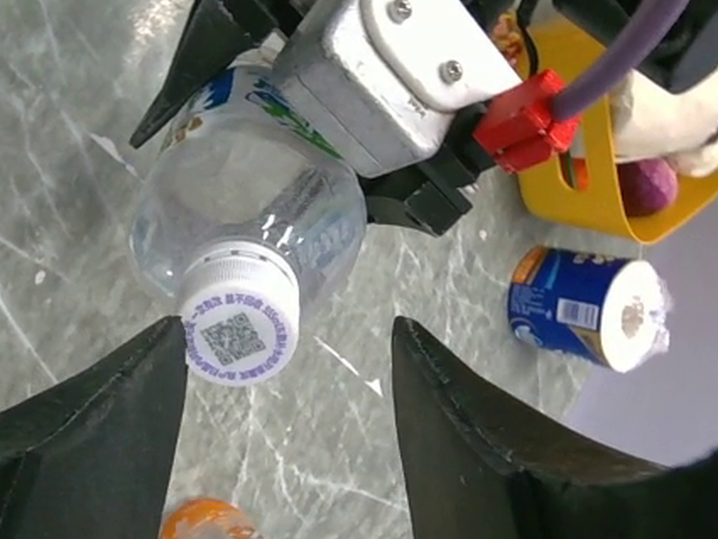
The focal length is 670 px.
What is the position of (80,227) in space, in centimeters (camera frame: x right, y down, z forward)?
(-16.9, -2.6, 38.9)

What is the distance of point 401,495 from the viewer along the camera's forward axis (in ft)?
2.023

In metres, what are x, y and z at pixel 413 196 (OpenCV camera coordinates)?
(0.018, -0.025, 0.233)

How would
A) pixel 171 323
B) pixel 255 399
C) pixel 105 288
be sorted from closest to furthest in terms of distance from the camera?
pixel 171 323 → pixel 105 288 → pixel 255 399

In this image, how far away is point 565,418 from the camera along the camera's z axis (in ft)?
2.563

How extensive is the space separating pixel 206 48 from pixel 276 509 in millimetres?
406

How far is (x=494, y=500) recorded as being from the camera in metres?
0.066

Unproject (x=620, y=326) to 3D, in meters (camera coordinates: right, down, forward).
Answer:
(0.236, 0.052, 0.620)

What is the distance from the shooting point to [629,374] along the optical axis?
2.587 ft

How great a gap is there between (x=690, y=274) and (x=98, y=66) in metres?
0.707

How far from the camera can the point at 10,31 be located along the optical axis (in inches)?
13.67

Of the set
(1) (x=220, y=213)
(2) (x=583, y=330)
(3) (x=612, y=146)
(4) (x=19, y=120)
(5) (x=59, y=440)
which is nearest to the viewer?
(5) (x=59, y=440)

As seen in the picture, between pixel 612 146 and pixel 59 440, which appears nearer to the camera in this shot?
pixel 59 440

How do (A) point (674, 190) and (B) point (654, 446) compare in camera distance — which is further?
(B) point (654, 446)

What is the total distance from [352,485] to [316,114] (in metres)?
0.466

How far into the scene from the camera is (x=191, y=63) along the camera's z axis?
22.7cm

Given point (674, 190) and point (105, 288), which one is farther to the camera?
point (674, 190)

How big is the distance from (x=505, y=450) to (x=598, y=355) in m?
0.579

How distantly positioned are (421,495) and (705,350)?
2.436ft

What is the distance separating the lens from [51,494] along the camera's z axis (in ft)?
0.237

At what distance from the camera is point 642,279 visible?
2.057 feet

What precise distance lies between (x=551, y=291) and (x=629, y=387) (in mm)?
221

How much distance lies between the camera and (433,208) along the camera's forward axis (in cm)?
23.5
